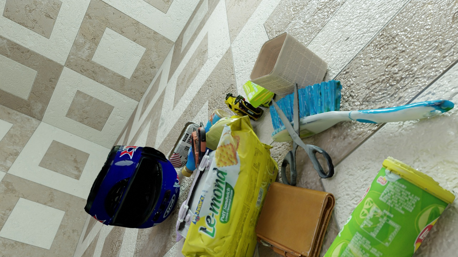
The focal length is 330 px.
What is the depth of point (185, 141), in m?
1.033
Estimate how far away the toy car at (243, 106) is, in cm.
80.9
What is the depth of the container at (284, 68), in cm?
62.7
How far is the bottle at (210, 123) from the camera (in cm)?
91.9
